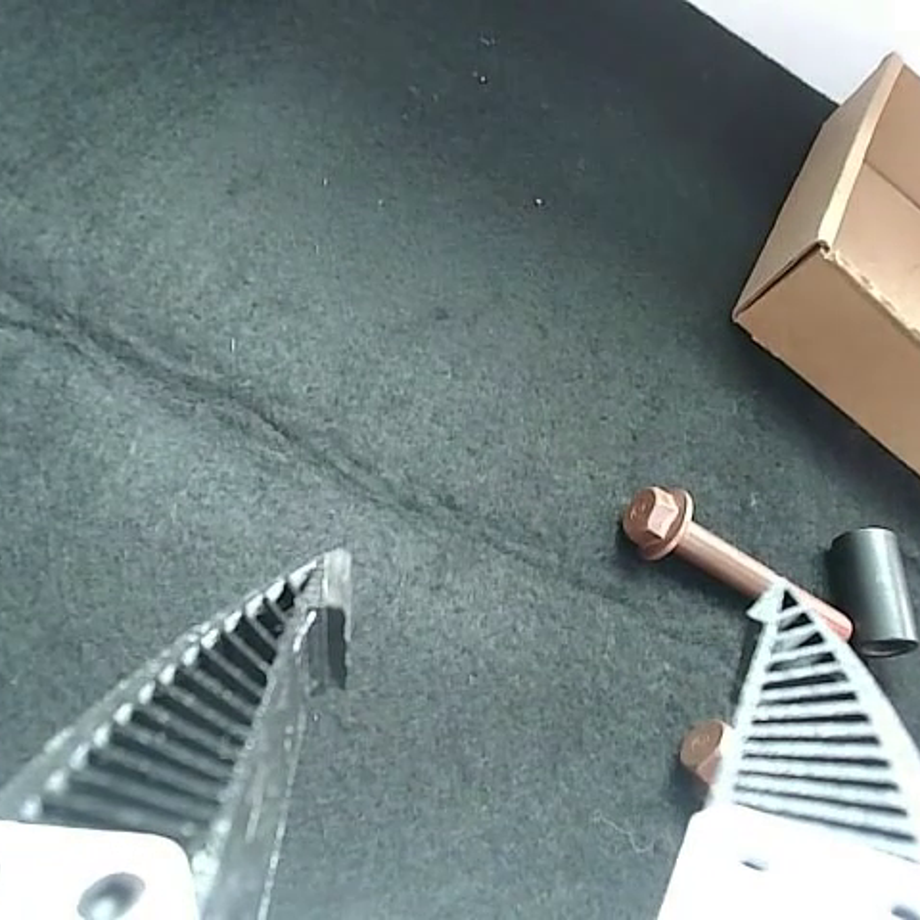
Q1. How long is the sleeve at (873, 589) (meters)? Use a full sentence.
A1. Taking its longest dimension, the sleeve at (873, 589) measures about 0.043 m.

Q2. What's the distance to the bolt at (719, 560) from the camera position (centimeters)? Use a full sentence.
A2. The bolt at (719, 560) appears at a camera distance of 27.5 cm.

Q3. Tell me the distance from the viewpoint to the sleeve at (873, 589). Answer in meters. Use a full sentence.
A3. The distance from the camera to the sleeve at (873, 589) is 0.292 m.

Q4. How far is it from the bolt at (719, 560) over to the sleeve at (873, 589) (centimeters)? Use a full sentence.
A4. Measured point to point, the bolt at (719, 560) and the sleeve at (873, 589) are 6.0 cm apart.

